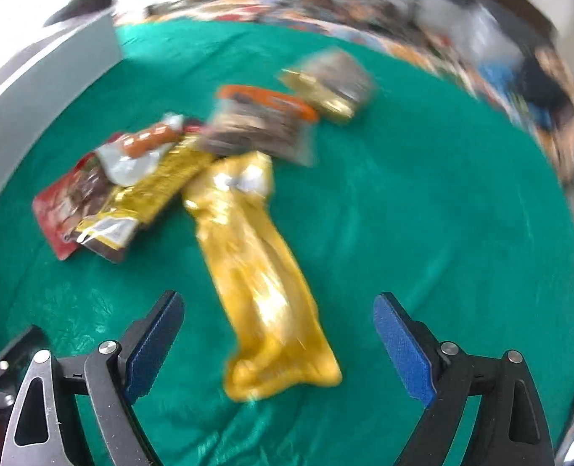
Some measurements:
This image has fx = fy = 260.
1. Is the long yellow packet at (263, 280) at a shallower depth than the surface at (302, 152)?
Yes
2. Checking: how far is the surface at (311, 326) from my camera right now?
13.5 centimeters
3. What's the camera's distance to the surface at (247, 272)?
14.0 centimeters
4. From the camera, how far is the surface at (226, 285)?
13.9 centimeters
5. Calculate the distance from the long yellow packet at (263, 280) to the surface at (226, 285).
2.1 centimeters
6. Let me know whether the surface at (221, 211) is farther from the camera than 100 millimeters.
Yes
